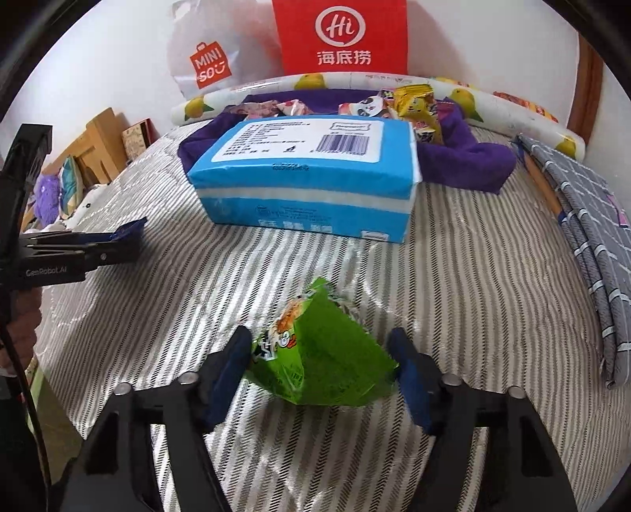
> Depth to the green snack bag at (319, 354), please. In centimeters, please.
Approx. 8.3 centimeters.
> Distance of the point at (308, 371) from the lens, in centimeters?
Approx. 8.2 centimeters.
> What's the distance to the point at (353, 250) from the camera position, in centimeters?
Approx. 16.1 centimeters.
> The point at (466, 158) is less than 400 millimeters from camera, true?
Yes.
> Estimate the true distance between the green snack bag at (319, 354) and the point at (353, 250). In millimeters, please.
Approx. 91 millimeters.
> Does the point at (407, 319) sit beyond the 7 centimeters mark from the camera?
Yes.
